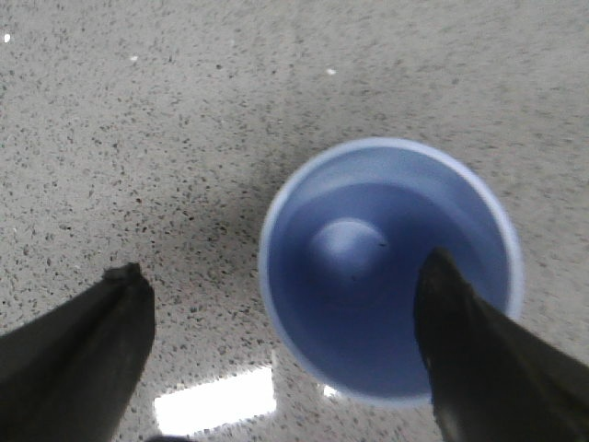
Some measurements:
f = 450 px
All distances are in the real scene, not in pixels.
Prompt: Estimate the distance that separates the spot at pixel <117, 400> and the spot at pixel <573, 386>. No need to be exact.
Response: 8 centimetres

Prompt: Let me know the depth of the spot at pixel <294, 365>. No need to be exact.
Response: 23 centimetres

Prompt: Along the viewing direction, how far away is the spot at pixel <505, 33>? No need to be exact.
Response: 26 centimetres

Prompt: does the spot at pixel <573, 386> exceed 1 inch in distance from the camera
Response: yes

